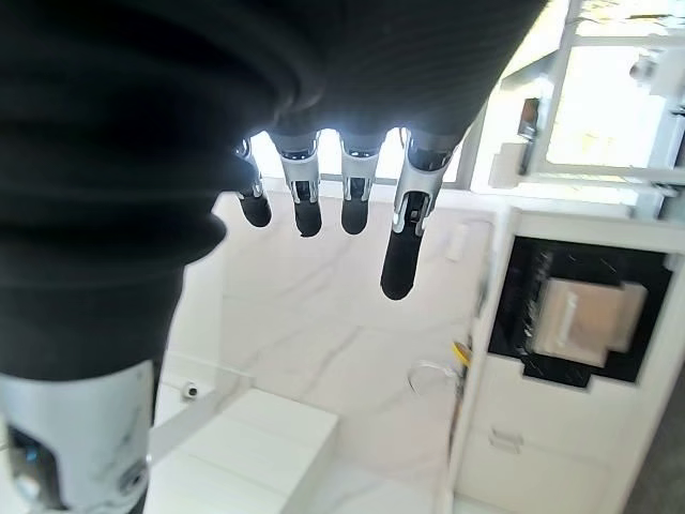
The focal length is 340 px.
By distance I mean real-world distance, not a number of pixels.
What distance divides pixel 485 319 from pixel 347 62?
1620mm

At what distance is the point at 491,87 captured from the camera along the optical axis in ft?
0.25

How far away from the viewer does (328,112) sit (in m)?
0.08

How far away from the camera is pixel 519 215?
1398 millimetres

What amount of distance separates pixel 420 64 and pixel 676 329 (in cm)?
185.1

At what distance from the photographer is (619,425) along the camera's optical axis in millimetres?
1439

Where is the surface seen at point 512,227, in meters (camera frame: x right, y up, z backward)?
(0.768, 0.202, -1.405)

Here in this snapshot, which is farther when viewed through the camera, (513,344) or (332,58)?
(513,344)

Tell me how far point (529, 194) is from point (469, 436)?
1.18 m

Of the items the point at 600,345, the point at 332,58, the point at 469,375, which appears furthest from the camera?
the point at 469,375

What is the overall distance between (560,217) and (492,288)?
378 mm

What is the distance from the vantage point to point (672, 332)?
131.0 centimetres

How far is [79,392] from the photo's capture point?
62mm

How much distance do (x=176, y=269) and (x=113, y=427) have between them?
0.03 metres

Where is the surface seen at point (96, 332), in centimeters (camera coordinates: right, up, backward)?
(-4.1, -1.0, -6.0)

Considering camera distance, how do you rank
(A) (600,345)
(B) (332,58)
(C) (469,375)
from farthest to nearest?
(C) (469,375), (A) (600,345), (B) (332,58)

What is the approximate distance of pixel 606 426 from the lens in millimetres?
1456

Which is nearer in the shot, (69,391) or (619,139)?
(69,391)

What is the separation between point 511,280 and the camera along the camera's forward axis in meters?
1.46

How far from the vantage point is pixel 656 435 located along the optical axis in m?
1.34

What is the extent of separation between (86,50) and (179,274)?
3.8 centimetres

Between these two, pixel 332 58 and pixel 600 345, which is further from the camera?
pixel 600 345

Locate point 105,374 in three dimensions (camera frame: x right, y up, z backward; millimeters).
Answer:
(-42, -18, -63)
